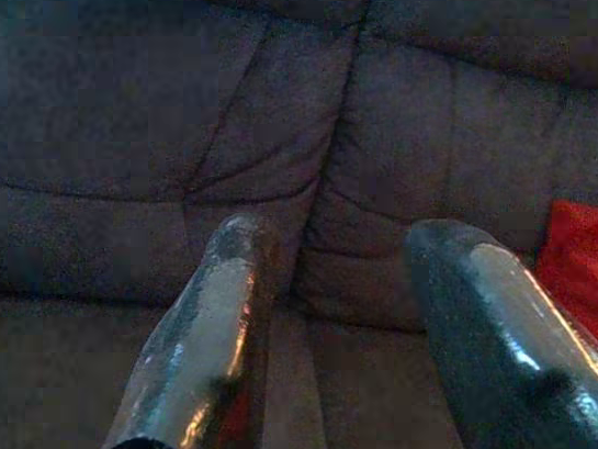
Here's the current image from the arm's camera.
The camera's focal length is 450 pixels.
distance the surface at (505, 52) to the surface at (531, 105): 65 mm.
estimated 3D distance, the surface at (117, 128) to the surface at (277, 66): 159 mm.
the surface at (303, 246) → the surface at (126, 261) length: 191 mm.
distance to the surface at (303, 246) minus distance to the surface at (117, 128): 110 mm.
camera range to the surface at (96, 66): 375 mm.
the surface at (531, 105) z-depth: 466 mm.
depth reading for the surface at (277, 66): 418 mm.
